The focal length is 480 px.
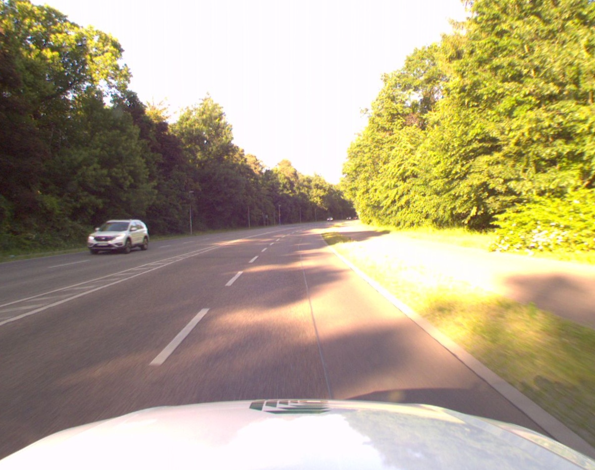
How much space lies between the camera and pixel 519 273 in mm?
11546

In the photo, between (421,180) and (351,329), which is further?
(421,180)

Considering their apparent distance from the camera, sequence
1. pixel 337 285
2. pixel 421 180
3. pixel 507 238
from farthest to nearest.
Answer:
pixel 421 180
pixel 507 238
pixel 337 285

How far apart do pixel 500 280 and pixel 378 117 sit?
1651 inches

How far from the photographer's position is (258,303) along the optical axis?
337 inches

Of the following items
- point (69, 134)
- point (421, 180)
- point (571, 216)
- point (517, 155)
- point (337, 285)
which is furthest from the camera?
point (69, 134)

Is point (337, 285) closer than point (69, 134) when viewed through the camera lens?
Yes

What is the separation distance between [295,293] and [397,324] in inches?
123

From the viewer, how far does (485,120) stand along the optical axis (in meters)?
18.0

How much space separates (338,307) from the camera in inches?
324

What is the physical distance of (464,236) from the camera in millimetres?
23364

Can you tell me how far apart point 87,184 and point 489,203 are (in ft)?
91.8

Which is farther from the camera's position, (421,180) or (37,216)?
(421,180)

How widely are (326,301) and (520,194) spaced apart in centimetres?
1239

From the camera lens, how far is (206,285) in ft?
36.7

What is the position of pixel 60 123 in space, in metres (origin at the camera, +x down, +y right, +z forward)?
(-9.22, -19.82, 39.12)

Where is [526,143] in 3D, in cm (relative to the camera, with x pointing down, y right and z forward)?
(-339, 851, 1806)

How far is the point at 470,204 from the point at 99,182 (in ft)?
86.1

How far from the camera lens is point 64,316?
7.72 meters

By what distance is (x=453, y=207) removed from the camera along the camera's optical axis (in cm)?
2653

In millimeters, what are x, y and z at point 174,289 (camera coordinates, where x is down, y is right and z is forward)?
(1172, -2722, 10494)

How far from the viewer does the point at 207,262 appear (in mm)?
16958

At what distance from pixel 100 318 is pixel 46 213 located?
2665 cm
